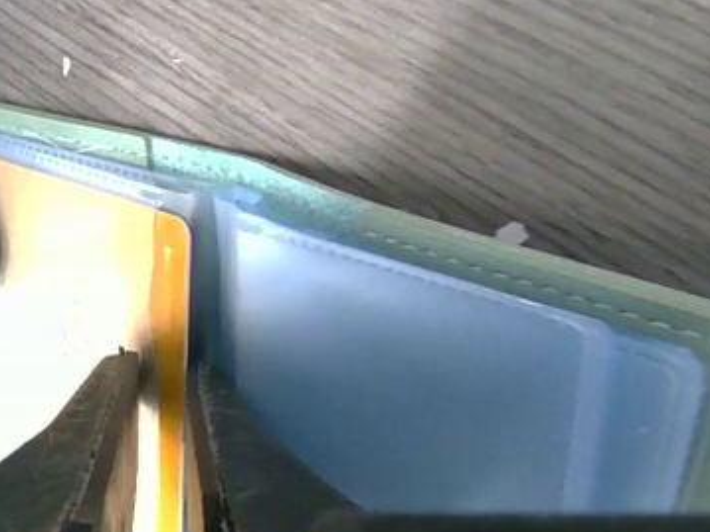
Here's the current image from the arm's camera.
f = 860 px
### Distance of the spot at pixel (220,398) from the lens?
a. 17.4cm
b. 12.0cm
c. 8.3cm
b

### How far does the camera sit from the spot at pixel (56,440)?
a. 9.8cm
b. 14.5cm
a

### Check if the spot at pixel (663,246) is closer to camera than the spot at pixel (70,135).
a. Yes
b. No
a

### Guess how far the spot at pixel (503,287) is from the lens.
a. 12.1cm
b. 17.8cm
a

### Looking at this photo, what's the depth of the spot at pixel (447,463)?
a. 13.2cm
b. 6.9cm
a

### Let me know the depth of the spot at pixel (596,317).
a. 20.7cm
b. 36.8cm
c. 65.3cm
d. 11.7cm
d

